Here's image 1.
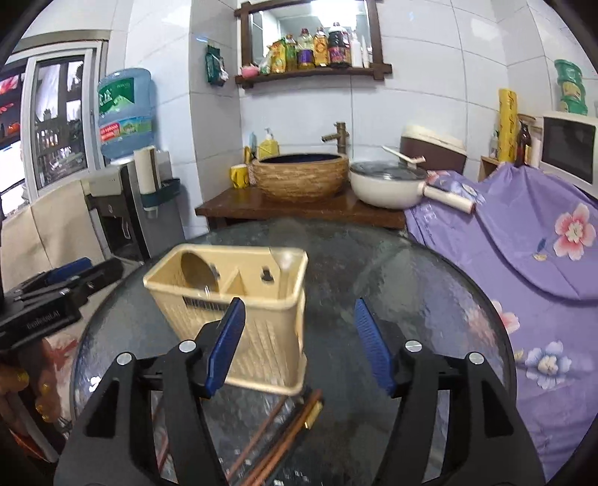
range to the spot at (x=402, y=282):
400 mm
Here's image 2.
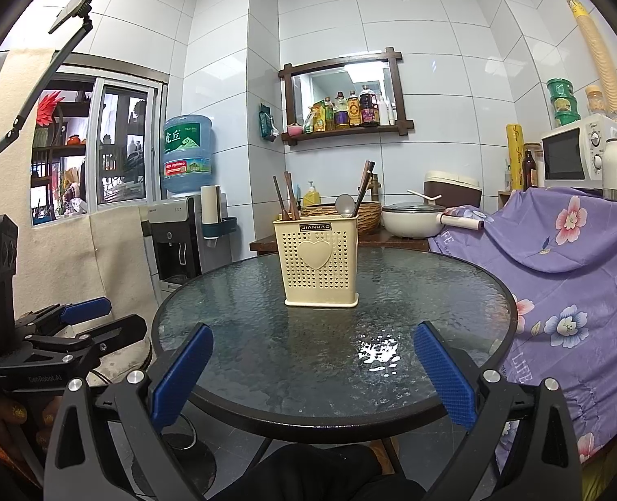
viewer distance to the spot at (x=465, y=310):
357 mm
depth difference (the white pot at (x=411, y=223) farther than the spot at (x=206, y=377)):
655 mm
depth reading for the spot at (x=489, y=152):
1063 mm
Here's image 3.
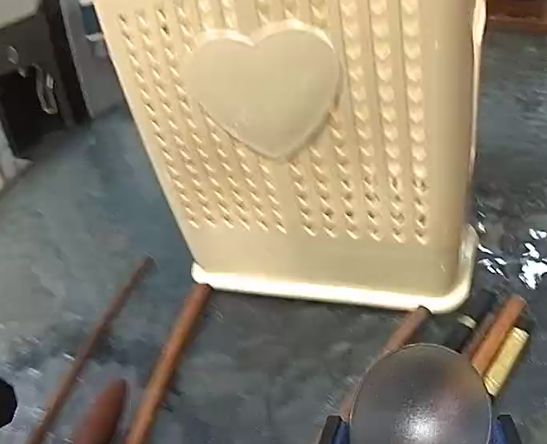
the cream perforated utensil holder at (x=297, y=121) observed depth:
167 mm
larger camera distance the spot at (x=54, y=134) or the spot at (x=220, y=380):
the spot at (x=54, y=134)
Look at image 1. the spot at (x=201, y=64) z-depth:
709 mm
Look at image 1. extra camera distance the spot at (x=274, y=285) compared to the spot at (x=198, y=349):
156 mm
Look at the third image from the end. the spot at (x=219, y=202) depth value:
906 mm
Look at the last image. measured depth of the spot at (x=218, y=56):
163 mm
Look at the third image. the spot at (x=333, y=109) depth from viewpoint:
160 mm
